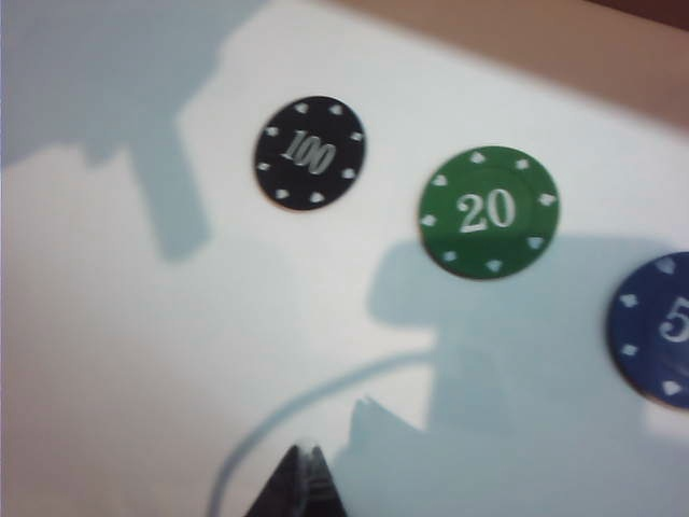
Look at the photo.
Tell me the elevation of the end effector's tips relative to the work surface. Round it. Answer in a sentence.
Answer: The drop is 5 cm.
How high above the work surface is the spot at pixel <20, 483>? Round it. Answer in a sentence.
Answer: Its height is 0 cm.
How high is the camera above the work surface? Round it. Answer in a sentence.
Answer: It's 14 cm up.
